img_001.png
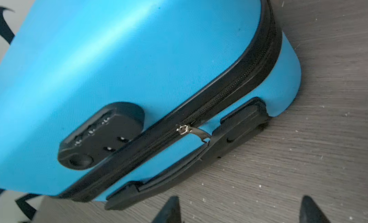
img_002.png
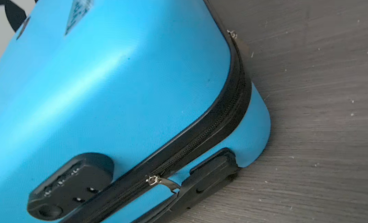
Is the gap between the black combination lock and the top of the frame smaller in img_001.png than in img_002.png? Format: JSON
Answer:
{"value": "yes"}
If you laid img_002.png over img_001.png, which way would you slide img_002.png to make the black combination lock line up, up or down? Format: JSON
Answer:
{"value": "up"}
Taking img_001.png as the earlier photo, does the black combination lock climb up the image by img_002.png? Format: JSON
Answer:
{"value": "no"}
